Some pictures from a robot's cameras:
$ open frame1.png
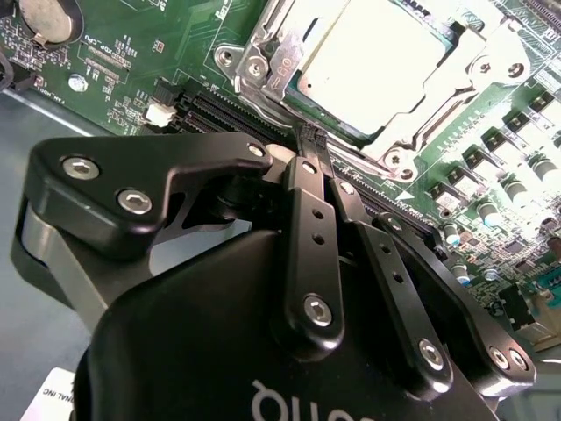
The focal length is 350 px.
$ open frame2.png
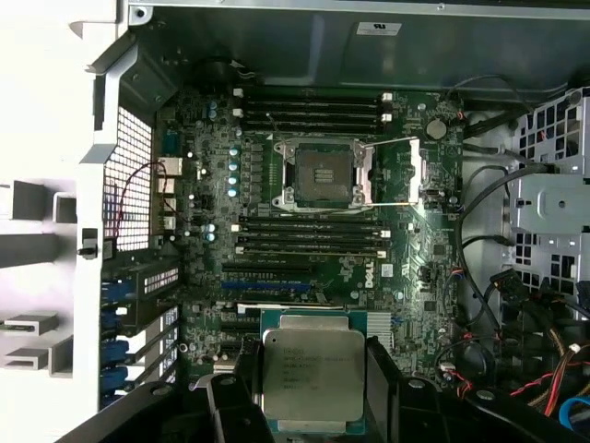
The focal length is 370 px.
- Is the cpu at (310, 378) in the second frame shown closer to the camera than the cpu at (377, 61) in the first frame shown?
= No.
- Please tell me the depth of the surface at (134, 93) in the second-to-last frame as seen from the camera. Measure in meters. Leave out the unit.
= 0.156
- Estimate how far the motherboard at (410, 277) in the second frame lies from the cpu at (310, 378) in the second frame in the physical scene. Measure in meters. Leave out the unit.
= 0.253
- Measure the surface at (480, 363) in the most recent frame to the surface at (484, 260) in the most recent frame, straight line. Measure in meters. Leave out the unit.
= 0.107
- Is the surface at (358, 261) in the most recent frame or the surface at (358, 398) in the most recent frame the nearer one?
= surface at (358, 398) in the most recent frame
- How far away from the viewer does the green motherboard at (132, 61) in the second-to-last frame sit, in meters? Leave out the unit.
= 0.147
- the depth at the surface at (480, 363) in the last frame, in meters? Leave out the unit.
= 0.369
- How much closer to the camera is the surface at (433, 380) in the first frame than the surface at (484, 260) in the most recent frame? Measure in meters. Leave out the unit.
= 0.323
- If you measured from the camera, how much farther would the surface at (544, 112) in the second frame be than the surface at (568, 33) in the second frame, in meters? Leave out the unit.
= 0.084
